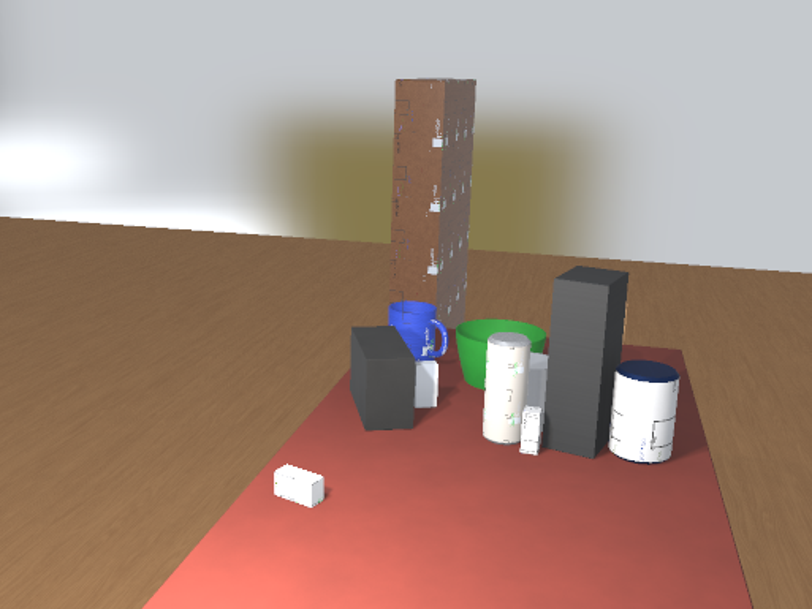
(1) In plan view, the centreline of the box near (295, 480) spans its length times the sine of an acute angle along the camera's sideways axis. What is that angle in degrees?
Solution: 58
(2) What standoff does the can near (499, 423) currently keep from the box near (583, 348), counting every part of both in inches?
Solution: 1.0
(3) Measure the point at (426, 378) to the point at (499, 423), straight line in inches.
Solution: 5.9
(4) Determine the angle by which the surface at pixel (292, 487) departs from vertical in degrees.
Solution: 0
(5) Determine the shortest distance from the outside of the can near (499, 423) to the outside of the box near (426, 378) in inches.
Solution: 4.0
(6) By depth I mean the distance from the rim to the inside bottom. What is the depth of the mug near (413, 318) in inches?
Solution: 3.2
